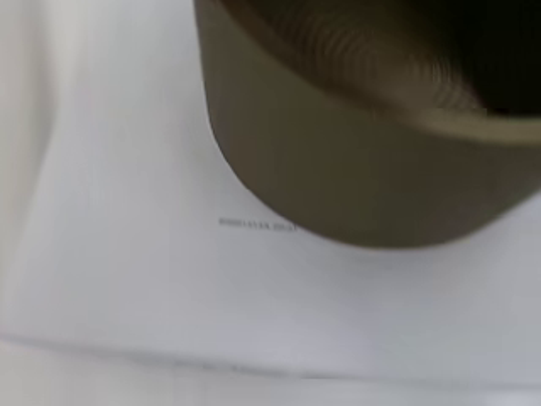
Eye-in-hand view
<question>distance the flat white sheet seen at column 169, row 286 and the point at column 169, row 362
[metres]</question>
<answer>0.035 m</answer>
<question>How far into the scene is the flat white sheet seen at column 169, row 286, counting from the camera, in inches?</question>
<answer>9.7 in</answer>
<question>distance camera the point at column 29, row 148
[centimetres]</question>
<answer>27.4 cm</answer>
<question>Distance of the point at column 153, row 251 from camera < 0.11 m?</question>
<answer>nope</answer>
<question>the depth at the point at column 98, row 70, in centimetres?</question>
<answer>29.2 cm</answer>
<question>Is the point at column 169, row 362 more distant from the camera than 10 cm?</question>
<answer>yep</answer>
